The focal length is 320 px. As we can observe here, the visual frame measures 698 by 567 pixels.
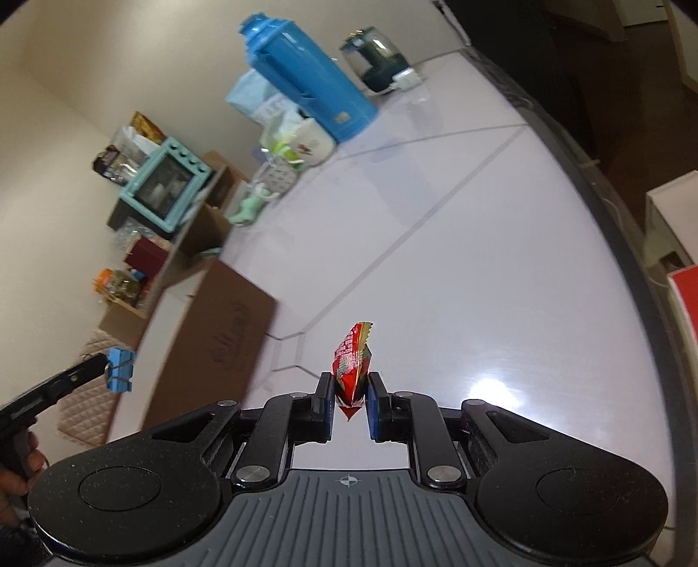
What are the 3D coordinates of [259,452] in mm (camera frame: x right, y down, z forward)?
(-19, 33, 64)

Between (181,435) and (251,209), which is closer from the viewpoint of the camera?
(181,435)

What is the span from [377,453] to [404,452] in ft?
0.086

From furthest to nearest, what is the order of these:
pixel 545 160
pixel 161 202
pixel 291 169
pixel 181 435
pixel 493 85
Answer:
pixel 161 202 > pixel 291 169 > pixel 493 85 > pixel 545 160 > pixel 181 435

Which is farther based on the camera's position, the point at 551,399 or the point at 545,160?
the point at 545,160

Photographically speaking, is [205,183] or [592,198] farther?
[205,183]

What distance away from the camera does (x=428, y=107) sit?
51.1 cm

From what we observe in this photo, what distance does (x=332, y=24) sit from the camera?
2.894ft

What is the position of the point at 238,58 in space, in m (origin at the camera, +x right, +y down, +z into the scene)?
(-0.451, -1.004, 1.004)

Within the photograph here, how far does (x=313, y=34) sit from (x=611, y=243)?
49.46 inches

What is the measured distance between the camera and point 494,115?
38.1 centimetres

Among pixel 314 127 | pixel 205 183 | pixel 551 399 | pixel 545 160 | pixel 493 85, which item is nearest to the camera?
pixel 551 399

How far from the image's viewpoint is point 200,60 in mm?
991

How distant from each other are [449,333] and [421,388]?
54mm

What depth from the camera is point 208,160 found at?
1.404 metres

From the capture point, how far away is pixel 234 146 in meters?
1.372

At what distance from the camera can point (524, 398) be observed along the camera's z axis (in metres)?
0.204

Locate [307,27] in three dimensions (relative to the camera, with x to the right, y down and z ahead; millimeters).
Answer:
(-152, -1040, 894)

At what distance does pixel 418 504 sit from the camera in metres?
0.049

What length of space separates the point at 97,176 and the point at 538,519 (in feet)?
6.104

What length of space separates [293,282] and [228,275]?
102mm

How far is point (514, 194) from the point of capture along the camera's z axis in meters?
0.296

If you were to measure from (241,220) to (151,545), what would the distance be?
79.7cm
